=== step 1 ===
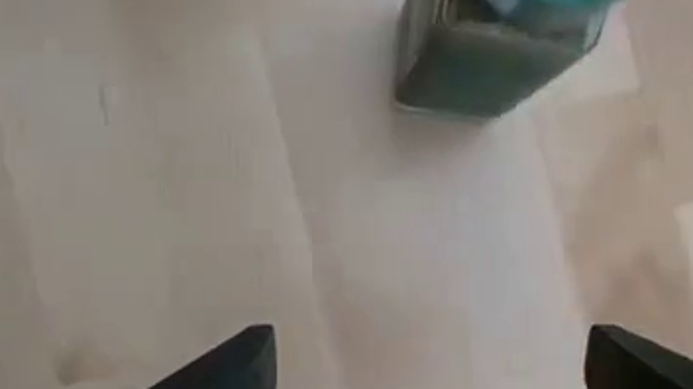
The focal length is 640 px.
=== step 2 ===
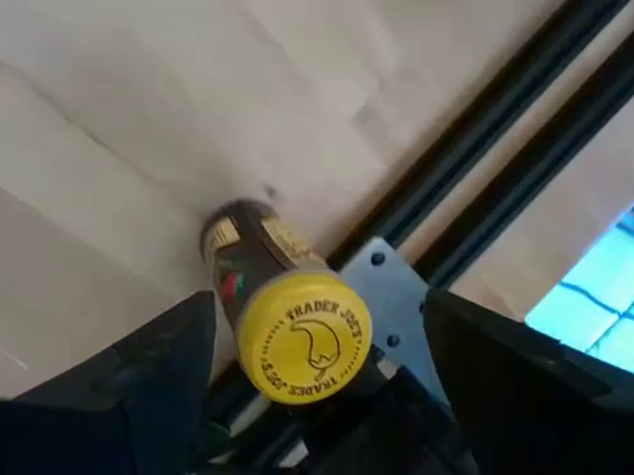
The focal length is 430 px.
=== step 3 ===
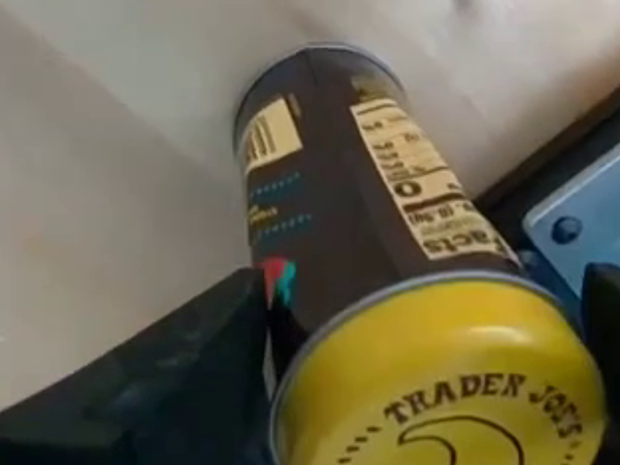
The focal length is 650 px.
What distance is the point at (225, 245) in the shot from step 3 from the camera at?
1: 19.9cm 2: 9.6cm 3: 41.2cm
1
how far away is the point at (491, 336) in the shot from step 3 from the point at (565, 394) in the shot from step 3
1.5cm
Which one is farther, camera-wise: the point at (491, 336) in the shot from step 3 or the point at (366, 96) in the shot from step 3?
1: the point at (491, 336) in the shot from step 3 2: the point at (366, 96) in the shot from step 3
2
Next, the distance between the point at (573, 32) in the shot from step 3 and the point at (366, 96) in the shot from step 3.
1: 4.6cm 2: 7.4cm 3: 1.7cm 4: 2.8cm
2
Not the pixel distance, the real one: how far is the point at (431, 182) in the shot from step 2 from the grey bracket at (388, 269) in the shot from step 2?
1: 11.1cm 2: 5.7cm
2
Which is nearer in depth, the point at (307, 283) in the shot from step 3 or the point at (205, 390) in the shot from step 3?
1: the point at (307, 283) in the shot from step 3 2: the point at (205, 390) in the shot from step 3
2
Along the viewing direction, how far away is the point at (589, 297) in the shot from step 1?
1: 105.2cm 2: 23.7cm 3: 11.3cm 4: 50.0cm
2
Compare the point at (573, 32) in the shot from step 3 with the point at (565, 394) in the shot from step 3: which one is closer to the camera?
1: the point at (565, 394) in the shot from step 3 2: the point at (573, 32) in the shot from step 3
1
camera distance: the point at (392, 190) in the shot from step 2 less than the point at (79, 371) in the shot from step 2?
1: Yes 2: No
2
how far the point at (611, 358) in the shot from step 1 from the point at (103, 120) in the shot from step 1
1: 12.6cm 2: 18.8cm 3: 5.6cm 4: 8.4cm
2
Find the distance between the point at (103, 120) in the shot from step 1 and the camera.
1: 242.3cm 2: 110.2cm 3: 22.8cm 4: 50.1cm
3
